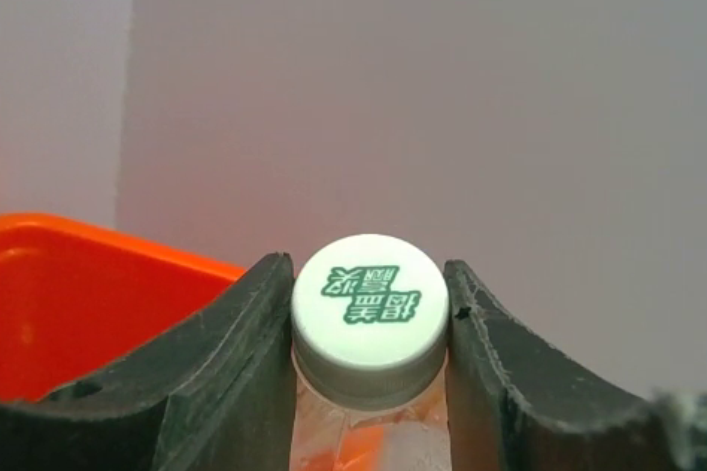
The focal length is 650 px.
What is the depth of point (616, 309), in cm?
61.6
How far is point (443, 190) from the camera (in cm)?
59.7
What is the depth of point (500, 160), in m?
0.58
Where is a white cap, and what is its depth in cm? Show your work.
Pixel: (370, 289)
Opposite edges: (369, 234), (369, 410)
Size in the image = 410 − 234 = 176 px
Physical size ≈ 3.3 cm
Depth = focal length × physical size ÷ size in the image = 650 × 3.3 ÷ 176 = 12.2 cm
